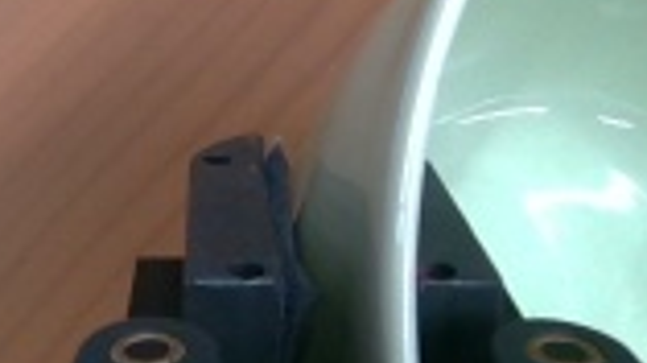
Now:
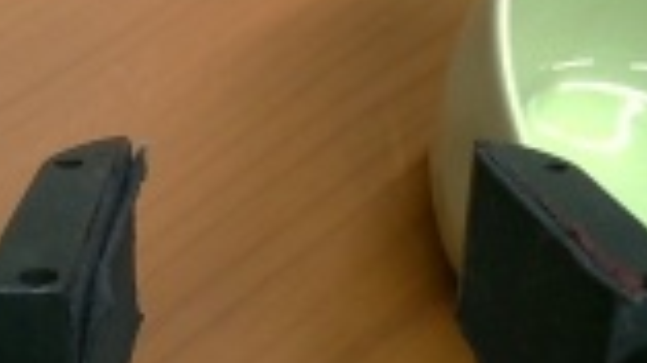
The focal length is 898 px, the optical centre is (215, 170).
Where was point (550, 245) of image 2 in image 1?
on the gripper
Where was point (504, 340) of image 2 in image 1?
on the gripper
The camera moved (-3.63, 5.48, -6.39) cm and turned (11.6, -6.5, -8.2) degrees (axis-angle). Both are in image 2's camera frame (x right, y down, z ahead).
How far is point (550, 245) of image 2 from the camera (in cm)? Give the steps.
Same point in image 1: it moves with the camera, so can't triangulate
Depth by eye ≈ 8.4 cm
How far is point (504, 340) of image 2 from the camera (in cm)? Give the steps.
Same point in image 1: it moves with the camera, so can't triangulate
Depth by eye ≈ 9.3 cm
